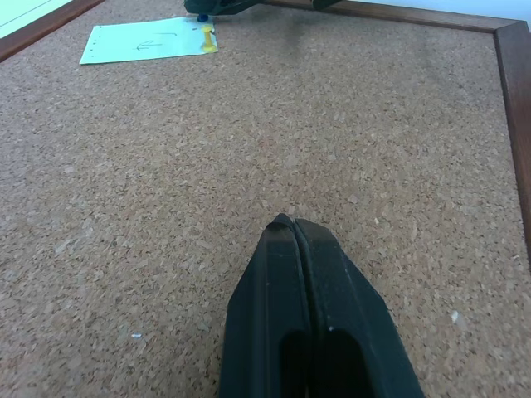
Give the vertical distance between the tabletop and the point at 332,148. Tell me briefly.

It's 0.0 centimeters up.

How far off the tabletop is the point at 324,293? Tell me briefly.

Its height is 3.0 centimeters.

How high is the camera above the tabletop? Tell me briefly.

It's 9.2 centimeters up.

